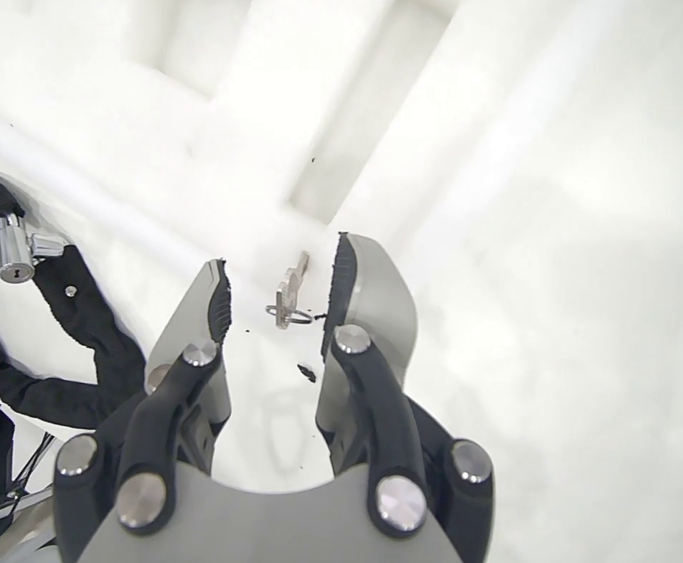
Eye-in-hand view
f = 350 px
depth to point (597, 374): 0.20 meters
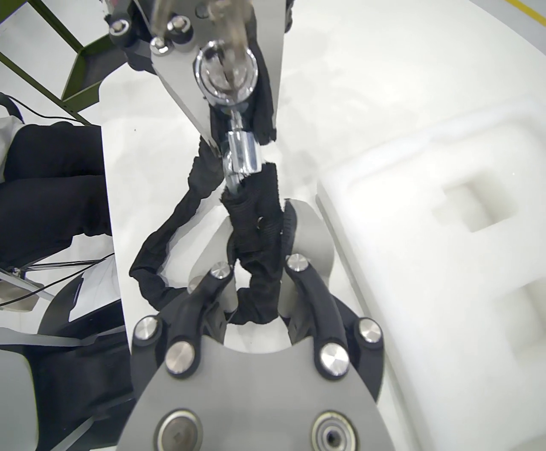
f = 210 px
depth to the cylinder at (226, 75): 0.07 meters
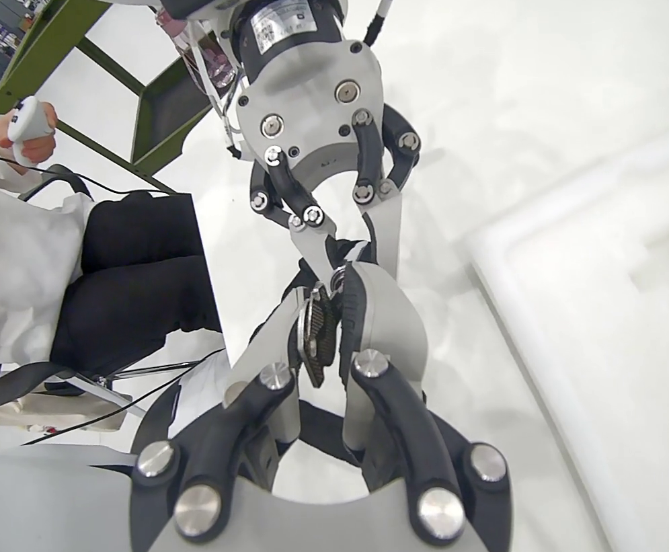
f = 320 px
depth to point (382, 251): 0.15 meters
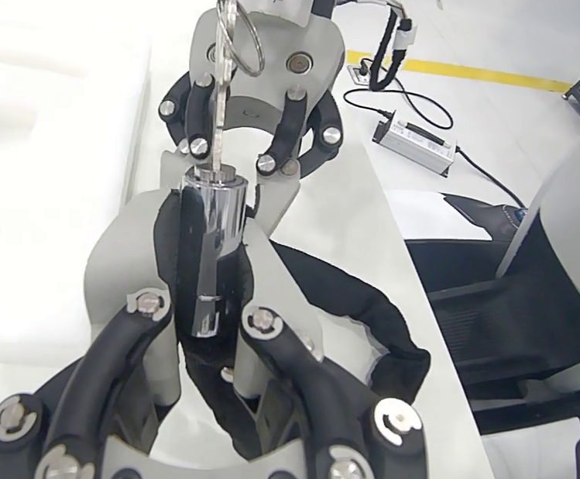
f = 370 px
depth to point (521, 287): 0.70 meters
